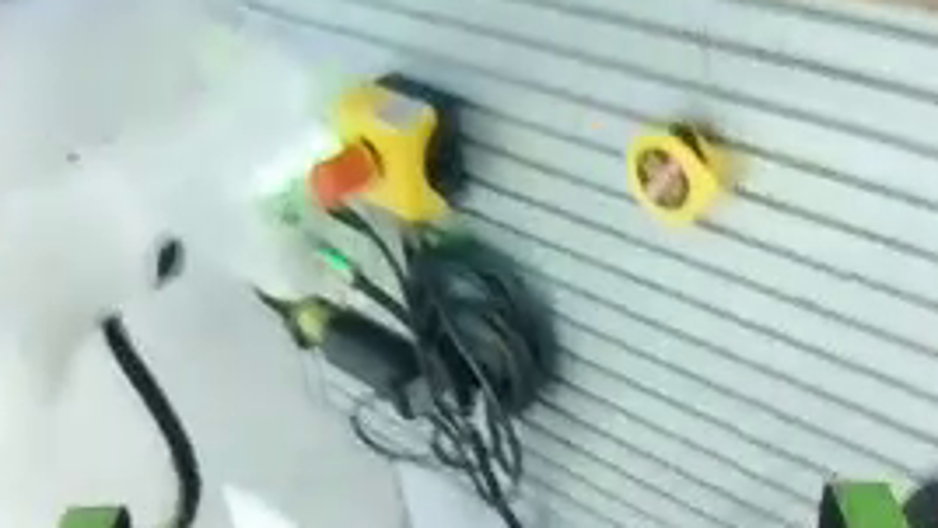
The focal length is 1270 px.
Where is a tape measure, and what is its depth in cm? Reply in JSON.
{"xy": [680, 173], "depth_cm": 72.2}
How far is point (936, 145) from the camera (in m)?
0.604
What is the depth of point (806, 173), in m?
0.677
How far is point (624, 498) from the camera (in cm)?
94.1
